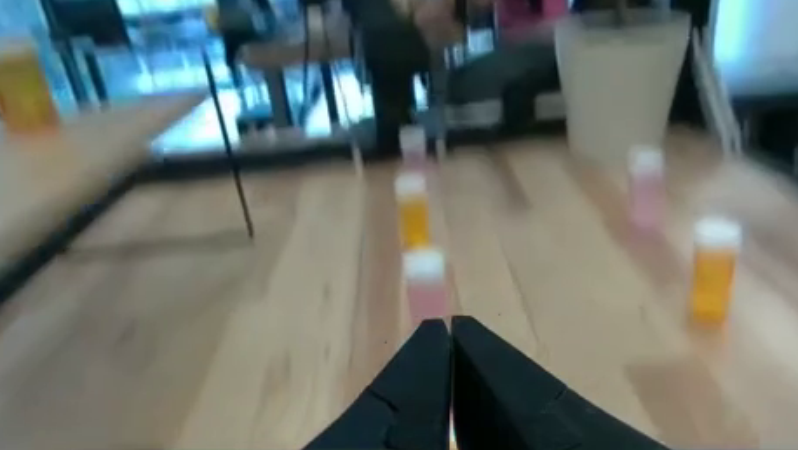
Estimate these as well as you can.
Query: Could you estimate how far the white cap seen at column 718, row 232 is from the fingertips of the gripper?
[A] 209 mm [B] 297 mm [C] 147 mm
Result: B
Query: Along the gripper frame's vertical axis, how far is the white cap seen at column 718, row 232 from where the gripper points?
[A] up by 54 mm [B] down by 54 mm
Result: B
